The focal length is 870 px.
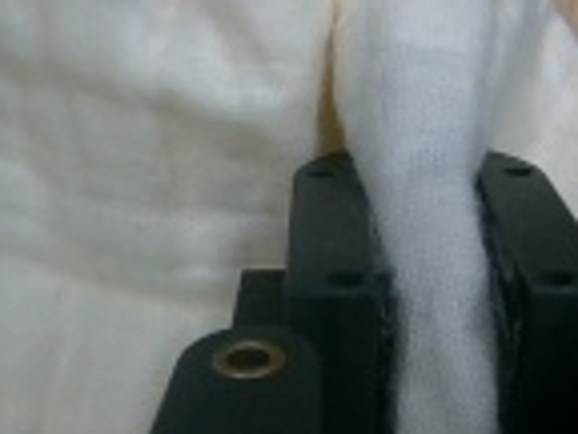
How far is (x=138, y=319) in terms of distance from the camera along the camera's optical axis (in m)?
0.102

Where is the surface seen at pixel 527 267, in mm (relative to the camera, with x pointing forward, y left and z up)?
(78, -22, -5)

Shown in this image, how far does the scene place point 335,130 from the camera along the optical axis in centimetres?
10.5

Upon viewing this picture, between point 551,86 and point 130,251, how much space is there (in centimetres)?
6.0

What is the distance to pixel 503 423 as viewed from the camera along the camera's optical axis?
8.0 centimetres

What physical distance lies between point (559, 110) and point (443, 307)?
44 mm

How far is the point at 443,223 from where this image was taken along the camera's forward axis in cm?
9.0

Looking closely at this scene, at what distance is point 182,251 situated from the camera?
10.3 cm

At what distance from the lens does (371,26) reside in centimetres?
10.1

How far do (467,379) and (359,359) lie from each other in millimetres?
11

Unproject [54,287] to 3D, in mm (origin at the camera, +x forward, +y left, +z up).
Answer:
(103, 27, -8)

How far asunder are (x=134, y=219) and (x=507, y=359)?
0.047m

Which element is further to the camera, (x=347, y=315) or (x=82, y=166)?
(x=82, y=166)

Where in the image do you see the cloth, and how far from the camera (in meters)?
[411, 118], 0.096 meters

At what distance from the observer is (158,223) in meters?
0.103

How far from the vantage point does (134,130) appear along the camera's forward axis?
103 millimetres
